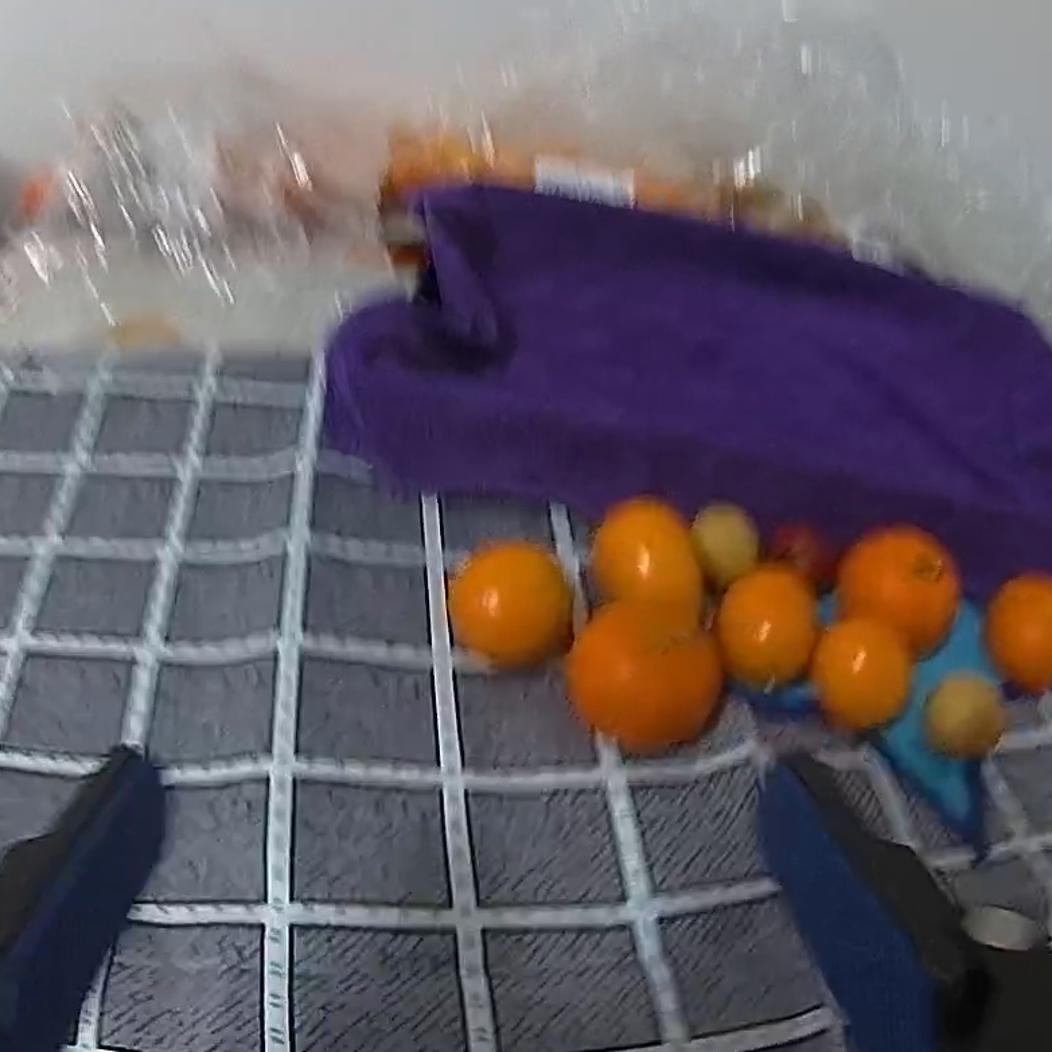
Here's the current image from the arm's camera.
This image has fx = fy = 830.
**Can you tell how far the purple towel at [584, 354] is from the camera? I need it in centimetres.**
34.5 centimetres, roughly.

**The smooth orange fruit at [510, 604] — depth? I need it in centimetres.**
Roughly 21.9 centimetres.

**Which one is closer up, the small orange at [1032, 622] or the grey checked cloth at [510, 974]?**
The grey checked cloth is in front.

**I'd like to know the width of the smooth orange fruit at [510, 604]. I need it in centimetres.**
That'd be about 3.4 centimetres.

